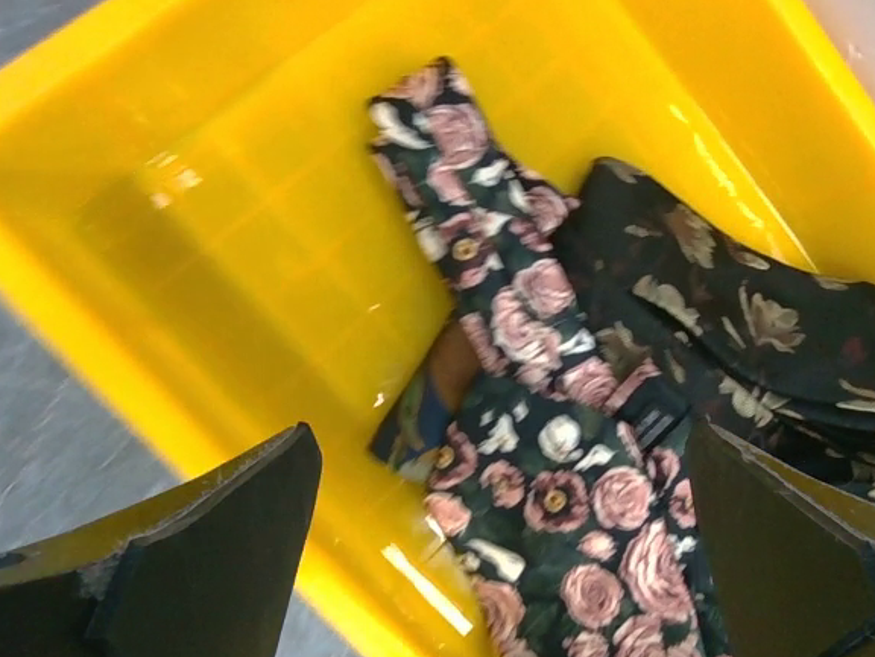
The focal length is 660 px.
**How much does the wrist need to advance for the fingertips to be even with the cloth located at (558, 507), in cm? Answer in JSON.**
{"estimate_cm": 2.5}

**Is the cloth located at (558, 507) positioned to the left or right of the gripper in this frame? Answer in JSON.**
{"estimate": "right"}

